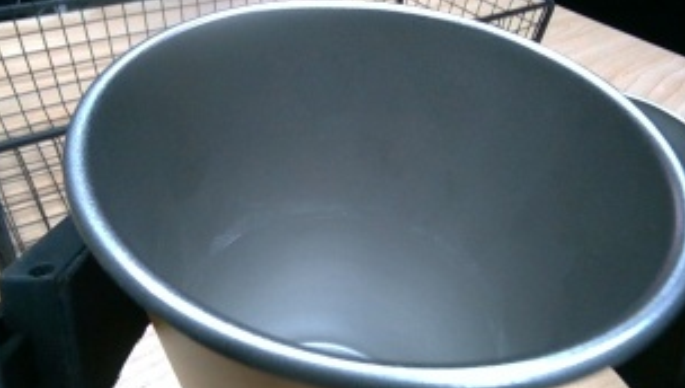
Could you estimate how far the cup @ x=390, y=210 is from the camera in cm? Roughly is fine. around 12 centimetres
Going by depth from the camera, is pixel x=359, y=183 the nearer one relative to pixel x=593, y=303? no
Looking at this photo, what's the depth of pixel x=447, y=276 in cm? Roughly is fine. around 11 centimetres
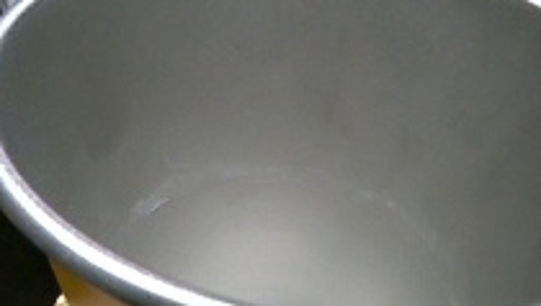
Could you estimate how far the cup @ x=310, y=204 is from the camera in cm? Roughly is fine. around 12 centimetres
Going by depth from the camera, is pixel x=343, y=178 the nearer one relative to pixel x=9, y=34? no
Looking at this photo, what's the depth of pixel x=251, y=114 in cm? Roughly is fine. around 11 centimetres
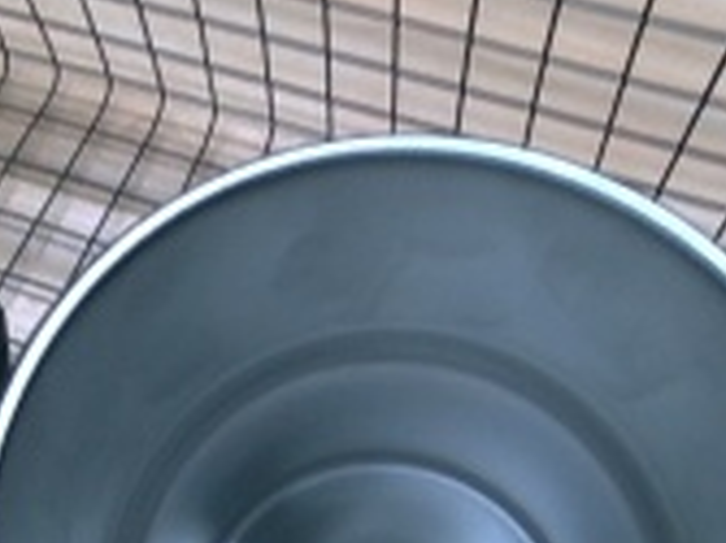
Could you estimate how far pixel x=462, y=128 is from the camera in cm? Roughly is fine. around 21 centimetres
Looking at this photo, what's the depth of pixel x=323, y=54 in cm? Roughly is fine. around 22 centimetres
